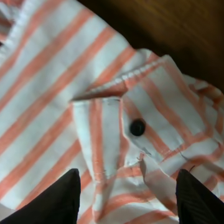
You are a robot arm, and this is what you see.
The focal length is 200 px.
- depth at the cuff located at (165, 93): 16.1cm
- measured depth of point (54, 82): 16.7cm
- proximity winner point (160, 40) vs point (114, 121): Point (114, 121)
